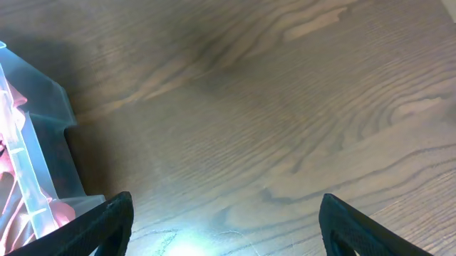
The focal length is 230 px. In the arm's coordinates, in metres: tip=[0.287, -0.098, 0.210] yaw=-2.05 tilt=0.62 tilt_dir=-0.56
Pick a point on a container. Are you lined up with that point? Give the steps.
Container: pixel (45, 200)
Spot straight below the gripper: (217, 182)
Offset right in the image ≈ -0.134 m
Offset up in the image ≈ -0.007 m
Image right, in the arm's axes = (cos(yaw), sin(yaw)) = (cos(-2.05), sin(-2.05)) = (-0.461, -0.887)
Image up, in the arm's axes = (-sin(yaw), cos(yaw)) = (0.887, -0.461)
Move = offset right · image right + offset up · image up = -0.134 · (-0.461, -0.887) + (-0.007) · (0.887, -0.461) = (0.056, 0.122) m
New position = tip + move = (0.287, -0.098) + (0.056, 0.122) = (0.343, 0.024) m
Length of the move = √(0.056² + 0.122²) = 0.134 m
Lined up (within 0.02 m)? 0.134 ≥ 0.02, so no
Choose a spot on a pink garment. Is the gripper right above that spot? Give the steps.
Pink garment: pixel (16, 231)
Spot straight below the gripper: (217, 182)
Offset right in the image ≈ -0.152 m
Offset up in the image ≈ -0.029 m
Image right, in the arm's axes = (cos(yaw), sin(yaw)) = (cos(-2.05), sin(-2.05)) = (-0.461, -0.887)
Image up, in the arm's axes = (-sin(yaw), cos(yaw)) = (0.887, -0.461)
Move = offset right · image right + offset up · image up = -0.152 · (-0.461, -0.887) + (-0.029) · (0.887, -0.461) = (0.044, 0.148) m
New position = tip + move = (0.287, -0.098) + (0.044, 0.148) = (0.331, 0.050) m
Length of the move = √(0.044² + 0.148²) = 0.154 m
Lined up (within 0.02 m)? 0.154 ≥ 0.02, so no
